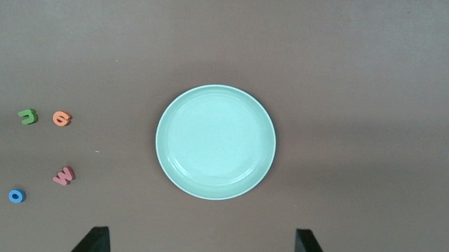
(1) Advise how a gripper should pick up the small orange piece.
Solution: Lower the open jaws around its outer sides and close them gently, since it is small and lies flat on the surface.
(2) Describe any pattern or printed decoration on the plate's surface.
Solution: The plate is a plain, solid pale turquoise with no printed pattern.
(3) Distance from the jaw tips to the green plate near (x=217, y=141) along the approach axis, in meters?
Solution: 0.377
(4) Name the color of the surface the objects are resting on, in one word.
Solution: Gray
